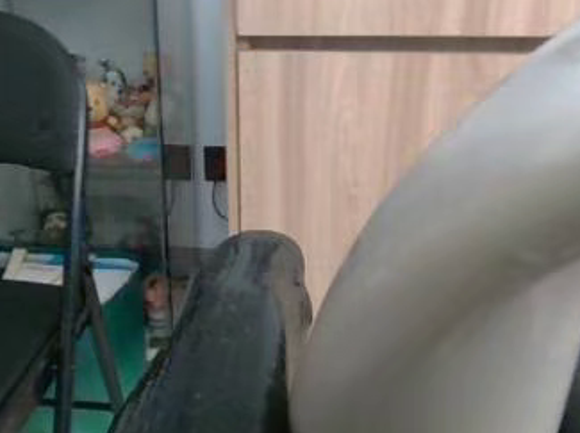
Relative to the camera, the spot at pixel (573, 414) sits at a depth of 6.3 cm.
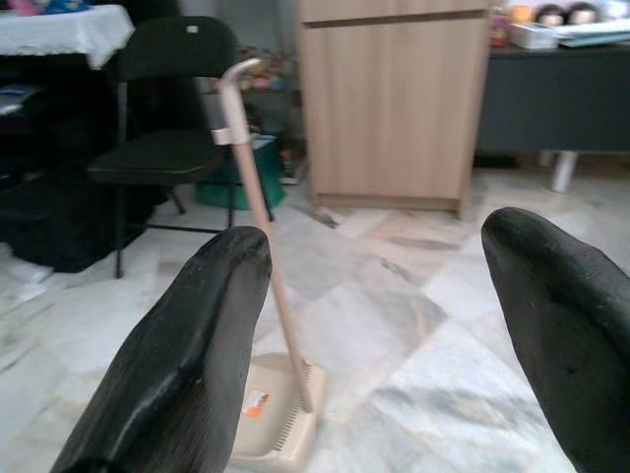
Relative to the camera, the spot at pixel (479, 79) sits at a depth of 118.9 cm.
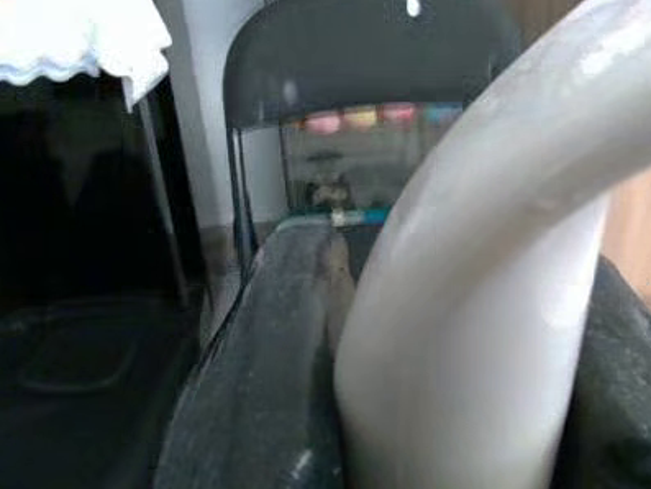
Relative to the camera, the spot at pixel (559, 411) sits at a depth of 6.1 cm.
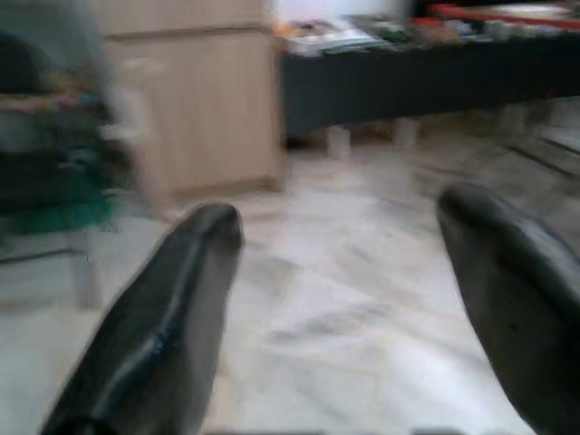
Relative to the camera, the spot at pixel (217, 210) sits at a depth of 9.0 cm.
